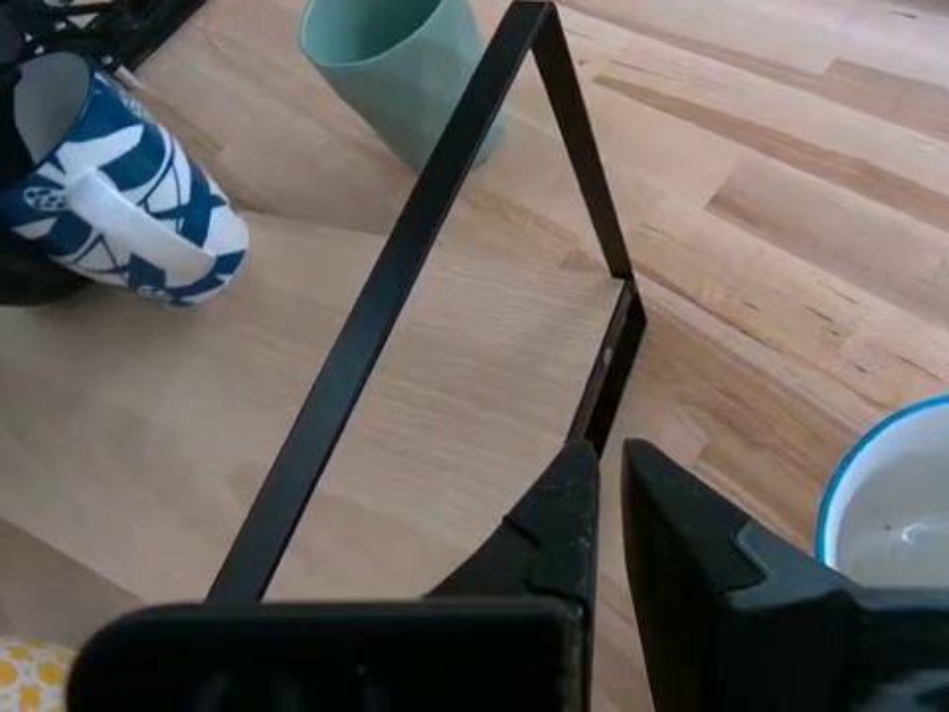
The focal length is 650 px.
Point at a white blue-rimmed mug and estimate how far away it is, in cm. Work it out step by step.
Pixel: (117, 204)
Edges: (58, 261), (160, 128)
Apparent size = √((160 - 58)² + (261 - 128)²) = 168 px
Physical size ≈ 7.5 cm
Distance = focal length · physical size / apparent size = 650 · 7.5 / 168 = 29.0 cm
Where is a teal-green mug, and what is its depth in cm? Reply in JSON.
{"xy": [394, 82], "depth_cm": 31.5}
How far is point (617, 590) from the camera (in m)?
0.263
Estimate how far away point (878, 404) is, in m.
0.266
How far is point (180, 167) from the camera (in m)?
0.304
